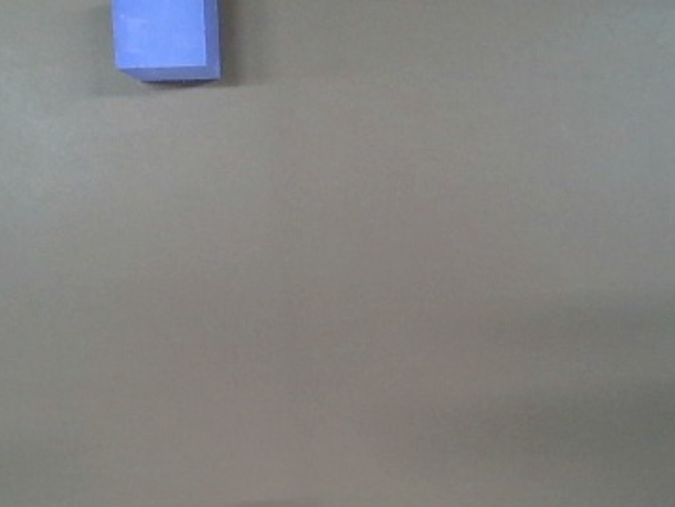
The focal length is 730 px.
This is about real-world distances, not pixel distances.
(1) What's the spatial distance between pixel [163, 389] and pixel [172, 129]? No need to be exact.
Solution: Around 20 centimetres, point to point.
(2) If I'm looking through this camera, how far away is pixel [172, 129]? No need to be exact.
Solution: Looks like 53 centimetres.
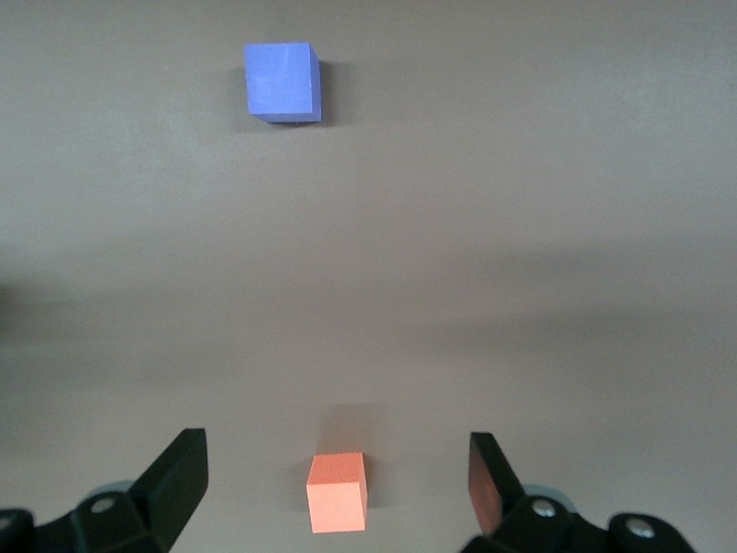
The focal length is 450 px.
(3) What's the spatial distance between pixel [166, 383] and pixel [378, 377]? No need to be exact.
Solution: Around 25 centimetres, point to point.
(4) If I'm looking through this camera, how far away is pixel [418, 230]? No need to be exact.
Solution: Looks like 48 centimetres.
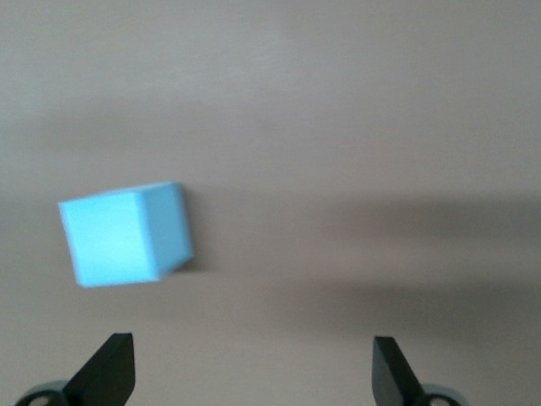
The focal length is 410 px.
(5) What's the spatial distance between pixel [235, 233] and pixel [202, 170]? No need to be exact.
Solution: Around 5 centimetres, point to point.
(6) If I'm looking through this camera, how far away is pixel [235, 233]? No need to be exact.
Solution: Looks like 32 centimetres.
